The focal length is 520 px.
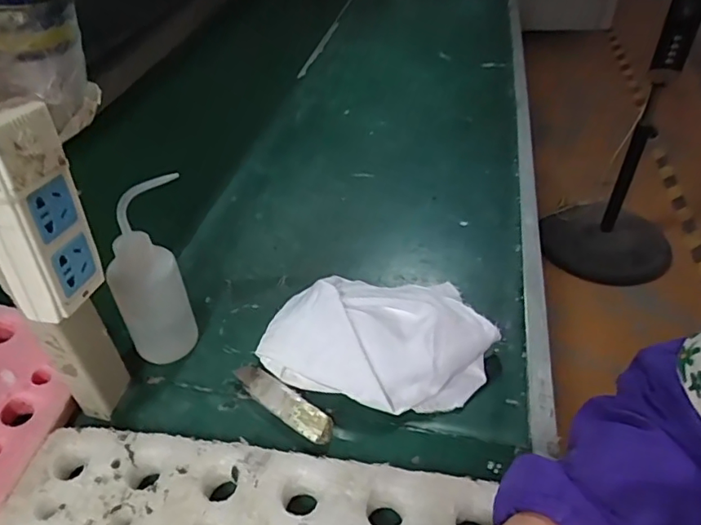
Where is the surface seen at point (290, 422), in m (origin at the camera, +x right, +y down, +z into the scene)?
(-0.052, 0.138, 0.449)

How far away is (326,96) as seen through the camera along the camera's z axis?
0.959 metres

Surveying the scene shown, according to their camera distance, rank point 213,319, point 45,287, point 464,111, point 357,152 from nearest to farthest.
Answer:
point 45,287
point 213,319
point 357,152
point 464,111

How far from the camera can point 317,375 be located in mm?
468

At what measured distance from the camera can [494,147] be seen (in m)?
0.811

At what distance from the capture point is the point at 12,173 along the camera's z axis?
11.06 inches

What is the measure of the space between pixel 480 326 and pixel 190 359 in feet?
0.922

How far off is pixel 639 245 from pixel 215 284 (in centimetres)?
161.1

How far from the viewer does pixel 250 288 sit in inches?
22.82

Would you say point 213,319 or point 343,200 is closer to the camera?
point 213,319

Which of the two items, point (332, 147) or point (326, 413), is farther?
point (332, 147)

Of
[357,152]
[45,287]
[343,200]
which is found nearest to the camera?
[45,287]

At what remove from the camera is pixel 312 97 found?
37.90 inches

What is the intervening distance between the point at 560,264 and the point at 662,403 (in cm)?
147.9

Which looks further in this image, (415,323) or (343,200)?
(343,200)

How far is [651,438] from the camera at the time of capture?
32.7cm

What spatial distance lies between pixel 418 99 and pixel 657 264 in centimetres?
120.0

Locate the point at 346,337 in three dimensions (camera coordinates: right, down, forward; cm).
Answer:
(-0.4, 6.8, 47.6)

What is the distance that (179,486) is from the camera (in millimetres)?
379

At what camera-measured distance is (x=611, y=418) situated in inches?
13.91

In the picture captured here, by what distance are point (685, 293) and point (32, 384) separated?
69.33 inches

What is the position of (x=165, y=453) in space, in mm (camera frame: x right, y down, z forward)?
(-144, 149, 400)

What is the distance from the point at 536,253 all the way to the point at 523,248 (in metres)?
0.016
